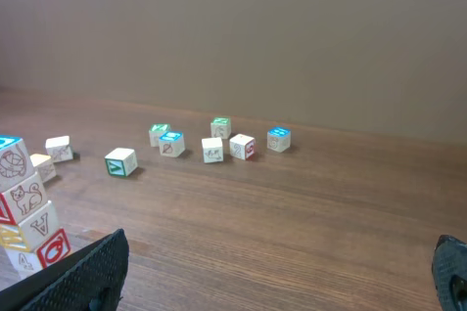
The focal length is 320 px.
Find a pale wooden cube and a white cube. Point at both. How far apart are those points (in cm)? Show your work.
Pale wooden cube: at (56, 144), depth: about 48.3 cm
White cube: at (210, 144), depth: about 49.6 cm
Offset in the image plane: about 23.6 cm
Depth offset = 49.6 - 48.3 = 1.3 cm
Total distance = sqrt(offset in the image plane^2 + depth offset^2) = sqrt(23.6^2 + 1.3^2) = 23.6 cm
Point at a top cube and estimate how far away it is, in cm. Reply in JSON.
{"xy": [2, 167], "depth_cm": 22.4}
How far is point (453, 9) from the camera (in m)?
0.495
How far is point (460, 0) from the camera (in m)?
0.488
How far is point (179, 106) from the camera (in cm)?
71.4
